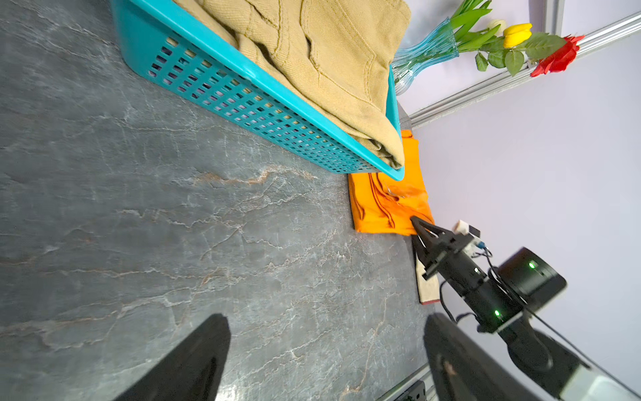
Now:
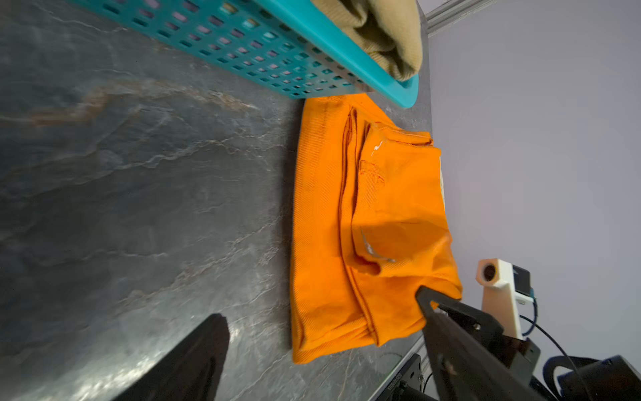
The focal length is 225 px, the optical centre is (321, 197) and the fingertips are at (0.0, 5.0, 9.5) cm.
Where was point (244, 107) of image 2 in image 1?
[312, 178]
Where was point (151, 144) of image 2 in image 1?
[279, 194]
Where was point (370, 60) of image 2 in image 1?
[380, 160]
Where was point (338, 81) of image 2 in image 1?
[364, 167]
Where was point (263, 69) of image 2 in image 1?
[328, 160]
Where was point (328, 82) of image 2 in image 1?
[359, 167]
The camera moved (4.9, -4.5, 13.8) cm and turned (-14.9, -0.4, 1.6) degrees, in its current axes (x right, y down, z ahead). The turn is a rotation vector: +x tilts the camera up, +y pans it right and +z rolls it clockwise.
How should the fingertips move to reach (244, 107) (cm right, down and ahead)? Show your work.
Same point in image 1: (312, 178)
Lens distortion: small
Corrected for the turn = (312, 178) rotated by (14.9, 0.4, -1.6) degrees = (312, 117)
Disparity in x = 312 − 244 = 68 px
Pixels from centre = 312 − 321 = -9 px
Depth = (focal length × move right − pixels from centre × move ahead) ÷ disparity = (225 × 4.9 − (-9) × 13.8) ÷ 68 = (1102.5 − (-124.2)) ÷ 68 = 1226.7 ÷ 68 = 18.0 cm
Right of the camera ≈ -6.1 cm
Down from the camera ≈ -6.7 cm
Offset = (right, down, depth) − fingertips = (-6.1, -6.7, 18.0) − (0.0, 5.0, 9.5) = (-6.1, -11.7, 8.5) cm
Would closing now pinch that exact spot? no
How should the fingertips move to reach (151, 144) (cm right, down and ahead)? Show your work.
Same point in image 1: (279, 194)
Lens distortion: small
Corrected for the turn = (279, 194) rotated by (14.9, 0.4, -1.6) degrees = (278, 135)
Disparity in x = 278 − 151 = 127 px
Pixels from centre = 278 − 321 = -43 px
Depth = (focal length × move right − pixels from centre × move ahead) ÷ disparity = (225 × 4.9 − (-43) × 13.8) ÷ 127 = (1102.5 − (-593.4)) ÷ 127 = 1695.9 ÷ 127 = 13.4 cm
Right of the camera ≈ -10.2 cm
Down from the camera ≈ -2.9 cm
Offset = (right, down, depth) − fingertips = (-10.2, -2.9, 13.4) − (0.0, 5.0, 9.5) = (-10.2, -7.9, 3.9) cm
Would closing now pinch that exact spot? no
